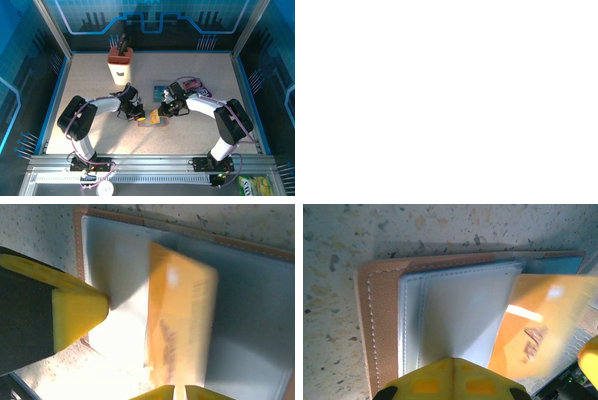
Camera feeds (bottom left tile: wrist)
Q: Operator here: in the gripper camera, should I jog up or down to aim at the open card holder at (271,315)?
A: up
Q: Is the gripper pointing at the orange credit card at (182,309) tightly enough, meaning within 0.4 inches? (Y/N)
A: N
Q: Question for the scene: gripper goes 0.39 inches ahead in its facing direction — is the open card holder at (271,315) still beyond it? (Y/N)
A: Y
